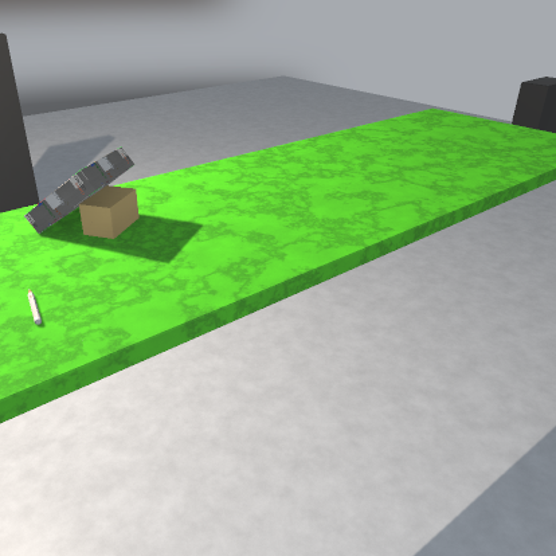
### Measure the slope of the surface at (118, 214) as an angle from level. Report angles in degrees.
90

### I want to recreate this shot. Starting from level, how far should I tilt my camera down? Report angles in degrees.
30

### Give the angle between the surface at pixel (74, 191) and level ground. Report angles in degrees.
90

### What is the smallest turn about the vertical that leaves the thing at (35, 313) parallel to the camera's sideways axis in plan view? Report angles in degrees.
61

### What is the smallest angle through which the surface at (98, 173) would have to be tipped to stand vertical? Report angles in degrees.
36

